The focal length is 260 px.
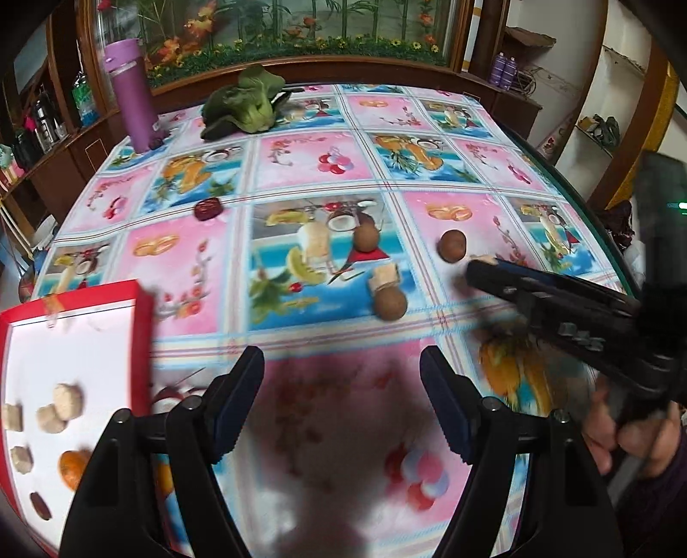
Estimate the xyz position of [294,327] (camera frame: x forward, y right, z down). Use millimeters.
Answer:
(168, -30, 29)

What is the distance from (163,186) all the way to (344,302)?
26.2 cm

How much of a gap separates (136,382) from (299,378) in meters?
0.105

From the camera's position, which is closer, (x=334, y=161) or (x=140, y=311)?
(x=140, y=311)

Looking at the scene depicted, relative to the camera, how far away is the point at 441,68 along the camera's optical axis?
0.925 metres

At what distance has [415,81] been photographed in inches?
38.43

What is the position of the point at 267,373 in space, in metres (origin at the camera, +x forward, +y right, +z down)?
(0.150, -0.044, 0.055)

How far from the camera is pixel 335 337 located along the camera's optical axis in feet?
0.544

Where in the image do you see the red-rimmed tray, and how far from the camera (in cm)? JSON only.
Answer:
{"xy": [142, 326], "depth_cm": 14.3}

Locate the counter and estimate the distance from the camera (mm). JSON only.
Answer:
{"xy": [301, 172], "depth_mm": 262}

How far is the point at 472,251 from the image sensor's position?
8.41 inches

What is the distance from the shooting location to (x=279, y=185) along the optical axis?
0.815ft

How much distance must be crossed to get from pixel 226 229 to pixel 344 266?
109 mm

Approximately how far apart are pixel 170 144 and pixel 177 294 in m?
0.314

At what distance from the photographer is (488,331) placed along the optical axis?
171 mm

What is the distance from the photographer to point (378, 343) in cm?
16.5

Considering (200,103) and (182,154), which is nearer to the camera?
(182,154)

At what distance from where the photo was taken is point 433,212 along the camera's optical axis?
23.7 centimetres
